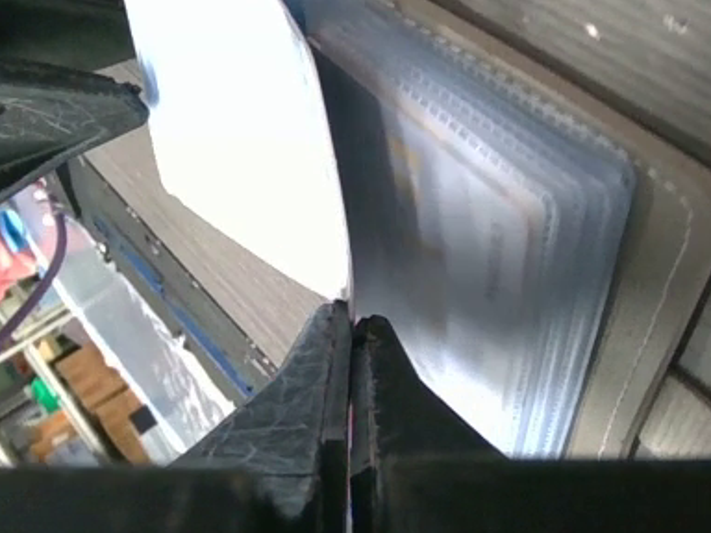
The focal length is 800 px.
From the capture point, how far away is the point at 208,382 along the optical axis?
46.5cm

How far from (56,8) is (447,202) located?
0.142 meters

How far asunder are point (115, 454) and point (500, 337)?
423.7 centimetres

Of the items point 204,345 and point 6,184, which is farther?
point 204,345

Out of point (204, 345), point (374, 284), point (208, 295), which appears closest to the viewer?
point (374, 284)

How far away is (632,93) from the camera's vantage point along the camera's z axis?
0.099 m

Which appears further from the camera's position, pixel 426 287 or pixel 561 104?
pixel 426 287

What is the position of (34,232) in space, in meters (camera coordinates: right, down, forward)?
(-0.354, -0.038, 0.887)

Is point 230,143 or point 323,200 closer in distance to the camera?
point 323,200

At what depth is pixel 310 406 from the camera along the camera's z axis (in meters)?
0.096

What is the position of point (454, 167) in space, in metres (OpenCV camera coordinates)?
(0.015, -0.015, 0.118)

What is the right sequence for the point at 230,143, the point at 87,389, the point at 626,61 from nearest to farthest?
the point at 626,61 < the point at 230,143 < the point at 87,389

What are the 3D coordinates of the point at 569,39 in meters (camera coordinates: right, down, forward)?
(0.028, -0.029, 0.102)

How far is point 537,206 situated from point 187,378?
17.53 inches

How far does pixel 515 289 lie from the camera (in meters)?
0.124

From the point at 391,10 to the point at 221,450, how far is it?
7.2 cm

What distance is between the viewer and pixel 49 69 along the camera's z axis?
0.196 meters

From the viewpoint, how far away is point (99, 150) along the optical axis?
379mm

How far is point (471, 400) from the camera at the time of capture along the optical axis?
0.153 meters

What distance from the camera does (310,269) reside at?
0.614 ft

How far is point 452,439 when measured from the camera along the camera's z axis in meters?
0.087

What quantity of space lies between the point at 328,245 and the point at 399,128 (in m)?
0.050

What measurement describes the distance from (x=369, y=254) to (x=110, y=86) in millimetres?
89
